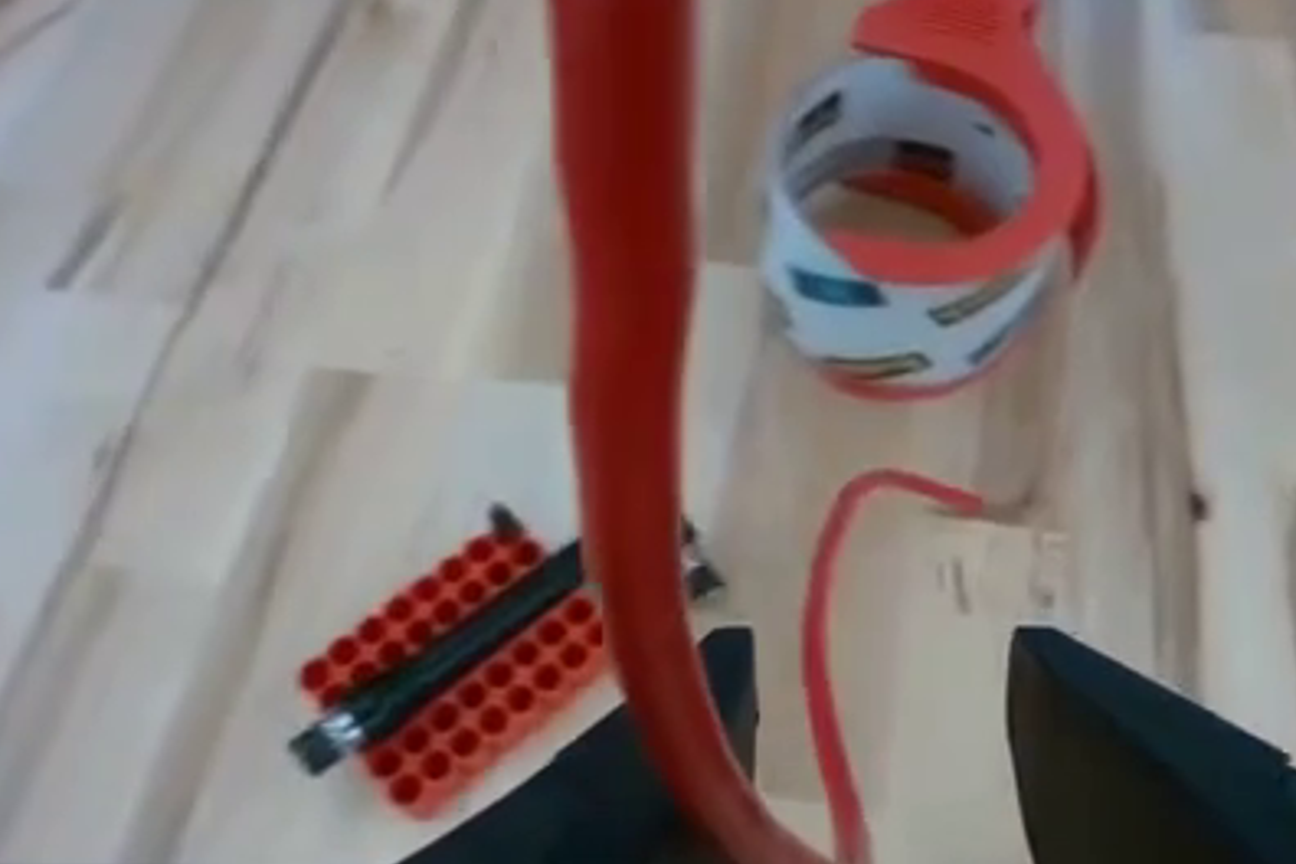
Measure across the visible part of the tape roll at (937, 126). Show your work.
True size ~ 10.5 cm
Edges: (793, 346), (1042, 59)
Size in pixels = sqrt((1042 - 793)**2 + (346 - 59)**2) = 380 px
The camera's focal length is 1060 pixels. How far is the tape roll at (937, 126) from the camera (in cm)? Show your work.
Distance from the camera = focal length * true size / size in pixels = 1060 * 10.5 / 380 = 29.3 cm
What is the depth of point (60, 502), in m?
0.283
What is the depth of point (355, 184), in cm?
33.9
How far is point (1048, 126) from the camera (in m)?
0.283
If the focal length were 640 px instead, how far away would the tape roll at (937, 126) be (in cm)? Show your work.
Distance from the camera = focal length * true size / size in pixels = 640 * 10.5 / 380 = 17.7 cm
